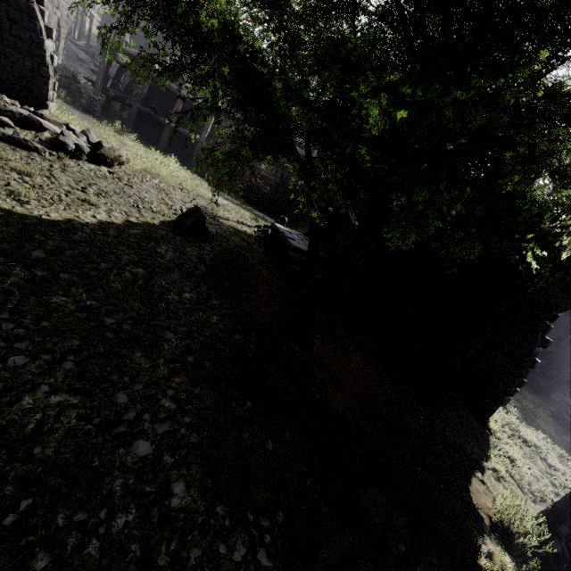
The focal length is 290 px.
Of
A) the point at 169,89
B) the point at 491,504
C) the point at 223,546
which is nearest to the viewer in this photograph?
the point at 223,546

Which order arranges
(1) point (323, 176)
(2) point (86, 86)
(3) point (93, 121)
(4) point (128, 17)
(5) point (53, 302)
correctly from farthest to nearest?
(2) point (86, 86) → (3) point (93, 121) → (4) point (128, 17) → (5) point (53, 302) → (1) point (323, 176)

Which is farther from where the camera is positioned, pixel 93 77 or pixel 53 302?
pixel 93 77

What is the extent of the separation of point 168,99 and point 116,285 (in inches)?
856

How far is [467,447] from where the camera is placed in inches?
321

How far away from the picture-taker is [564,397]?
770 inches

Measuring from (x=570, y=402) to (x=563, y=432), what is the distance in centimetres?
227

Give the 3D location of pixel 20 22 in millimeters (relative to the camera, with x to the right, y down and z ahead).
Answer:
(-9352, -9289, 10094)

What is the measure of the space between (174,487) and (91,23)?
70.0 meters

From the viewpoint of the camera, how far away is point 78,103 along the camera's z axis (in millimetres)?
19719

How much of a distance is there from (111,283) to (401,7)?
289 inches

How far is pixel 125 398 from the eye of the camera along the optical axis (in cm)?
415

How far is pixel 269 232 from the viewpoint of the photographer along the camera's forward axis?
1620 centimetres

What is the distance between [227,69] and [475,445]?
10991mm

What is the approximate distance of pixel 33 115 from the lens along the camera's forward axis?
9461 millimetres

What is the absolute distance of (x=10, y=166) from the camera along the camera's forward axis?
7676 mm

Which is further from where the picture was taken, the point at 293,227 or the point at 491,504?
the point at 293,227

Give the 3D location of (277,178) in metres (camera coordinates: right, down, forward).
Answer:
(-0.76, -9.59, 25.69)

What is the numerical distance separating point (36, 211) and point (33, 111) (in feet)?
20.7

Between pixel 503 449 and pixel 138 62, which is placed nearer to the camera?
pixel 503 449

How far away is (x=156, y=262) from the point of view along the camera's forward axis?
7.60 m

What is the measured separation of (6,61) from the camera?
10.5m

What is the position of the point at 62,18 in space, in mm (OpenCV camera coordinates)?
(-17821, -21307, 22766)
